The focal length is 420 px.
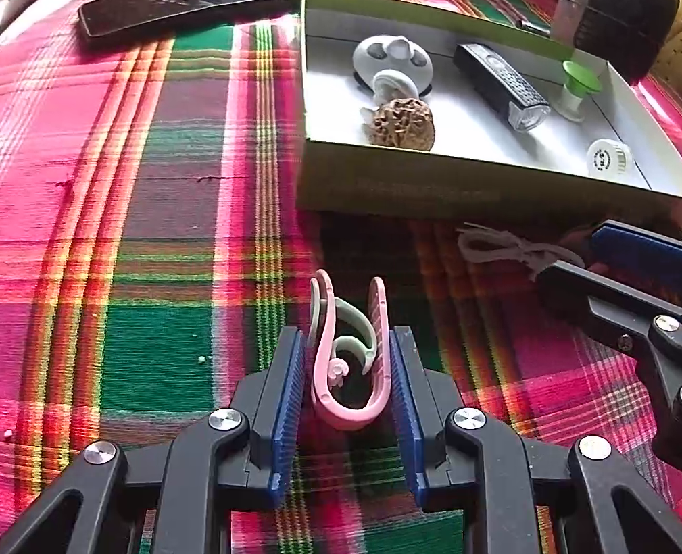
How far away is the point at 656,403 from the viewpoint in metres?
0.078

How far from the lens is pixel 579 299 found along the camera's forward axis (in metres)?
0.114

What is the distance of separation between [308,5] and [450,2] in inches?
7.86

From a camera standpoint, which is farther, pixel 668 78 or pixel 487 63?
pixel 668 78

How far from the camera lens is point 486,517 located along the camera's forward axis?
5.6 centimetres

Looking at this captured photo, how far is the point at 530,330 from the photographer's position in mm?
150

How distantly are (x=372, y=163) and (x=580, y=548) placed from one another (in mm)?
124

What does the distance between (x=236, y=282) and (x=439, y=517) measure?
10.1 cm

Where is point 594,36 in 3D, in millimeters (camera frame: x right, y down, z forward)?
(224, -203, 269)

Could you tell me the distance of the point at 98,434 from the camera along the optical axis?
0.103 m

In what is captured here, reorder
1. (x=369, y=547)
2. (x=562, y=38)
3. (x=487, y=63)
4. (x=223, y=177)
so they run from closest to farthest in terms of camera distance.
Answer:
(x=369, y=547) < (x=223, y=177) < (x=487, y=63) < (x=562, y=38)

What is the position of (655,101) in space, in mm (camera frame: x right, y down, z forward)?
(348, -182, 331)

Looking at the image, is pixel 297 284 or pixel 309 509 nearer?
pixel 309 509

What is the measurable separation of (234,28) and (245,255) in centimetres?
17.3

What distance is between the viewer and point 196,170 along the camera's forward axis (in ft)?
0.525

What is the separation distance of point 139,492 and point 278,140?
152 mm

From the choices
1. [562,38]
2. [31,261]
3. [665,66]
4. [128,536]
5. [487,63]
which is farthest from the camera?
[665,66]

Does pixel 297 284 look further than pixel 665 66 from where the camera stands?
No

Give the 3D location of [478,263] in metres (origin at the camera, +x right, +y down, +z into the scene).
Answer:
(0.055, -0.005, 0.161)

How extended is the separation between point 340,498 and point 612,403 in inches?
4.51

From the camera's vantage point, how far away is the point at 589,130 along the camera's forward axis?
24.0cm

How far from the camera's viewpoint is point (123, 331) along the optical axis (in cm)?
12.1

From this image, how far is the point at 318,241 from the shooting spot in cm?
15.3
